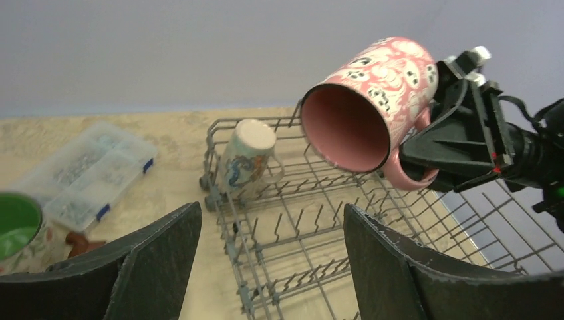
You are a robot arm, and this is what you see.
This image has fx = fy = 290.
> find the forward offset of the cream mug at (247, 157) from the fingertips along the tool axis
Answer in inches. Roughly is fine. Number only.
10
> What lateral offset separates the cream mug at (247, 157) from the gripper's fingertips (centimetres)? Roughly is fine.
left 6
